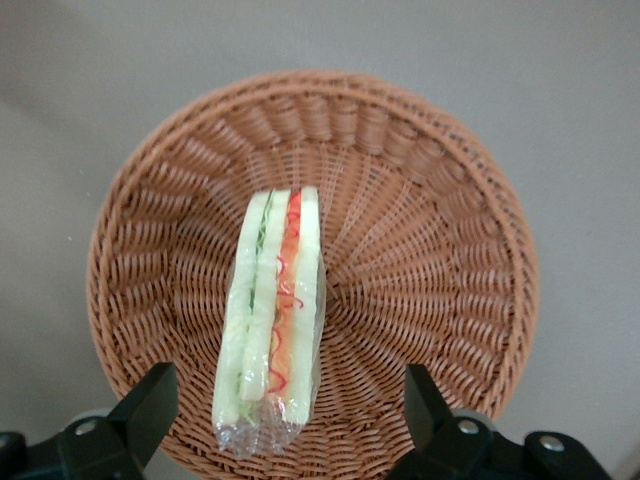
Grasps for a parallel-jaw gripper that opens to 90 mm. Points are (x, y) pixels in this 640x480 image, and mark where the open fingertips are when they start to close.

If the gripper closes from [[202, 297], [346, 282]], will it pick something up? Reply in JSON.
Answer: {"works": true}

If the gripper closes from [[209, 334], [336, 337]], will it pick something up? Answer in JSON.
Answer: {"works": true}

